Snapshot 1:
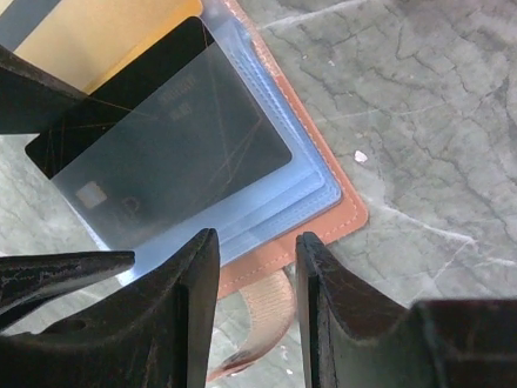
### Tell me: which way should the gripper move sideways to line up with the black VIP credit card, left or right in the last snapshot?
left

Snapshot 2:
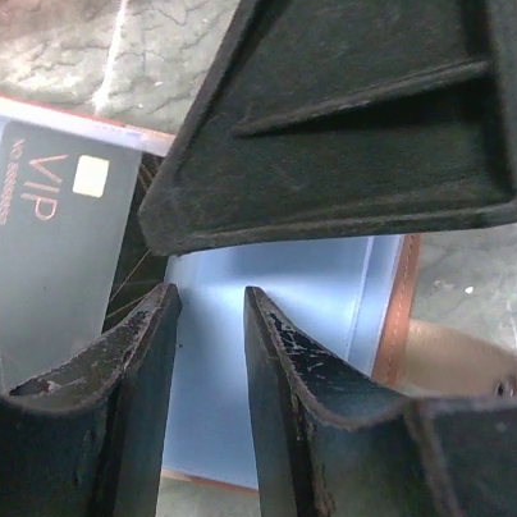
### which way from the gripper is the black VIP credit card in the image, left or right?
left

